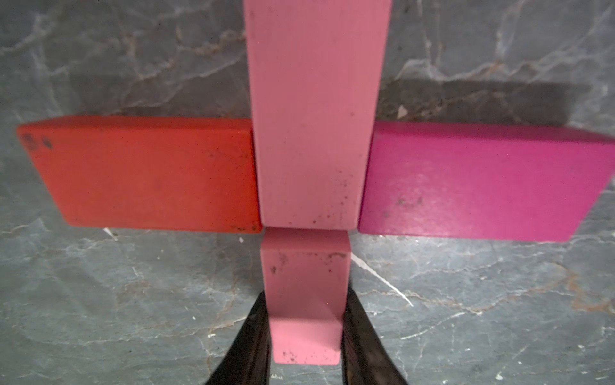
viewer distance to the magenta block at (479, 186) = 5.5 centimetres
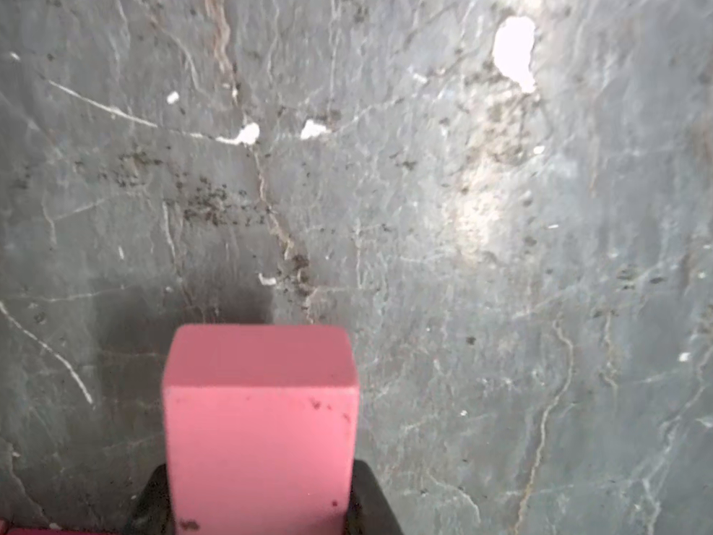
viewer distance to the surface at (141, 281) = 9.3 centimetres
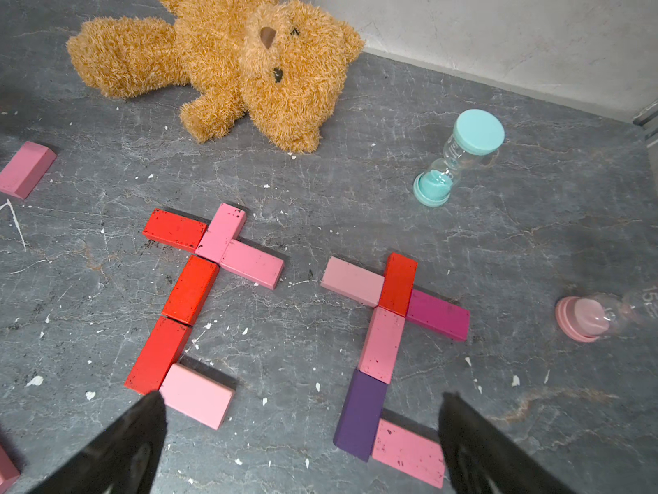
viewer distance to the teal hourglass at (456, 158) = 28.4 centimetres
